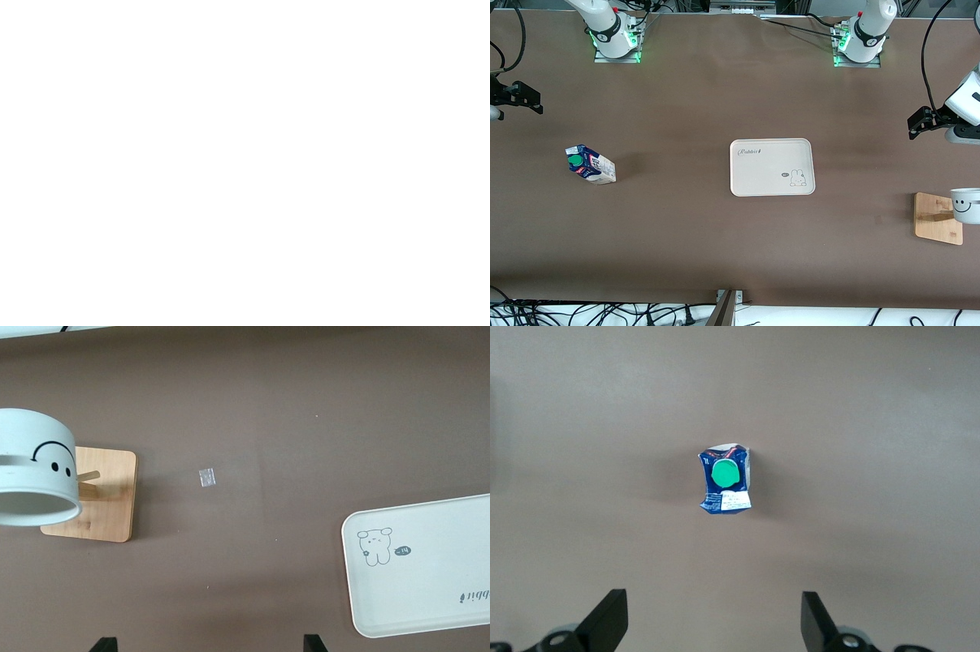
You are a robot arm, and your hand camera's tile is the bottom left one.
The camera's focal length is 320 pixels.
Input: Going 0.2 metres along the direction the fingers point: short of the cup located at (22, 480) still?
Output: No
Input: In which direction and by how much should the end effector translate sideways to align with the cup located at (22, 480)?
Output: Left 166 millimetres
